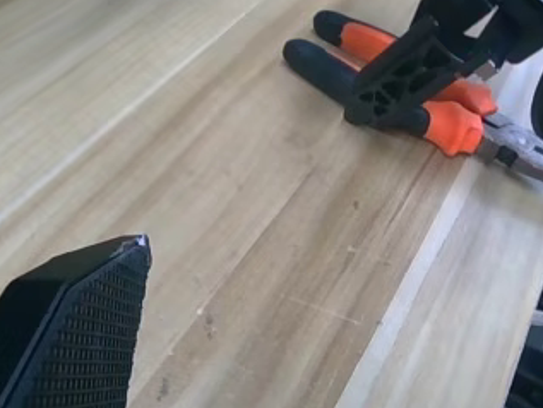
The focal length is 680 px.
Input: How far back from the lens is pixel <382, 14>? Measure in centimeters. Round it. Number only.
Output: 39
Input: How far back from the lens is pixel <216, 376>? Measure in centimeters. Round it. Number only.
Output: 24
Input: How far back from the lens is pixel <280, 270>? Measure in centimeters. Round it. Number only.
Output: 27
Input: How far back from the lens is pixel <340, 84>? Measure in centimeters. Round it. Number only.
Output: 32
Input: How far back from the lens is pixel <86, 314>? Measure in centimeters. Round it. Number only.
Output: 8
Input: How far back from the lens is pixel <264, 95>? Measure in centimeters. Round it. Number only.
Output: 33
